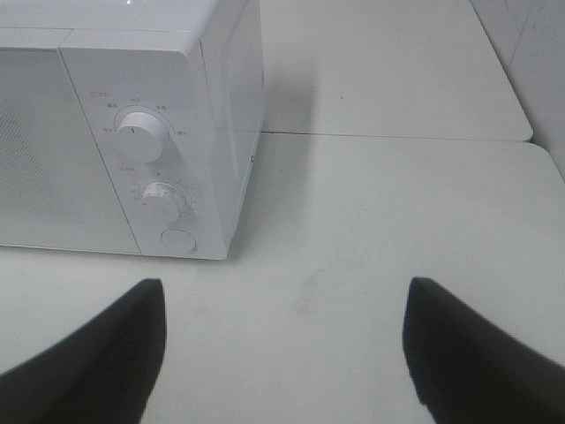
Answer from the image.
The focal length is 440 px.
In the tool frame, the microwave at pixel <132, 99> is offset from the fingertips by 10.8 cm left, 2.1 cm up and 23.7 cm forward.
The distance from the fingertips to the round button at pixel <142, 134> is 25.0 cm.
Centering the tool tip on the timer knob at pixel <163, 200> calls for a sideways translation of 9.8 cm left.
The along-axis distance from the fingertips to the timer knob at pixel <163, 200> works out to 25.7 cm.
